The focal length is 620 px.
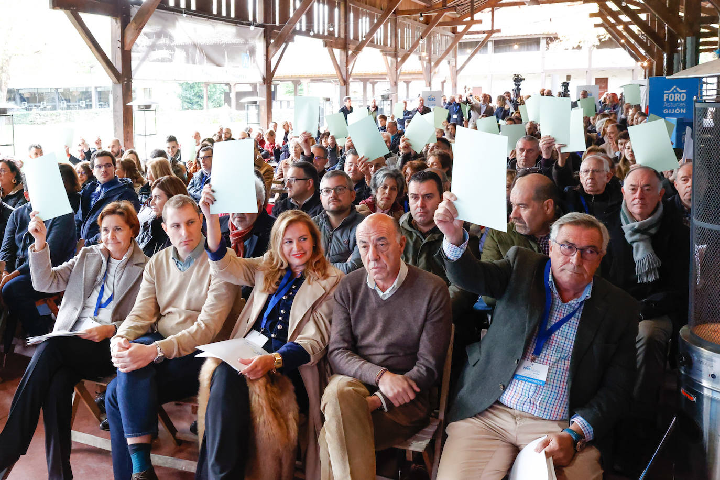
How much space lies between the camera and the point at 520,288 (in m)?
2.34

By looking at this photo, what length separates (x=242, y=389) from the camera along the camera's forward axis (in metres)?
2.40

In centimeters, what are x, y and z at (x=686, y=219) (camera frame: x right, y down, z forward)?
(178, -11, 339)

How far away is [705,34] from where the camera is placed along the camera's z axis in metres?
12.3

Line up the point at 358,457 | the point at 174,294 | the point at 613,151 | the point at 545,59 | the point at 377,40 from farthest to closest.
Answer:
the point at 545,59 → the point at 377,40 → the point at 613,151 → the point at 174,294 → the point at 358,457

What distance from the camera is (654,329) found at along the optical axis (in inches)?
113

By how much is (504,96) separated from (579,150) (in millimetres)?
10869

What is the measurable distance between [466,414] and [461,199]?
819mm

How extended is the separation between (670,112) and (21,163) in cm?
648

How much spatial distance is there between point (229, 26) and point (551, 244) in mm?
10599

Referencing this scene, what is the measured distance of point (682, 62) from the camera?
9.87 metres

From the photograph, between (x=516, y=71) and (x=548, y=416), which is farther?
(x=516, y=71)

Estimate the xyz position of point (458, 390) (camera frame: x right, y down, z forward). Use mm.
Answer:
(389, 593, 2455)

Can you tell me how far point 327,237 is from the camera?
12.2ft

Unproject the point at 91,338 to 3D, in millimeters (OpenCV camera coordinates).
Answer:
(-1223, 448, 2842)

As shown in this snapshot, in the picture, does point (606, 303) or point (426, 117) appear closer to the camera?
point (606, 303)

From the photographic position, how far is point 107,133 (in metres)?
13.5

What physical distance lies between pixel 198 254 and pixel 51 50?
1188cm

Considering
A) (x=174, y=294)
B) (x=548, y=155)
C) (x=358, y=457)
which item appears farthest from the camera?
(x=548, y=155)

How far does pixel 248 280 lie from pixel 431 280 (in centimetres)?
87

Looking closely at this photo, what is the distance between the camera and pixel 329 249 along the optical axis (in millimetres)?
3676

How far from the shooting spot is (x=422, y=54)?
20922mm

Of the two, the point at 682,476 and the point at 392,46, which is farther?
the point at 392,46
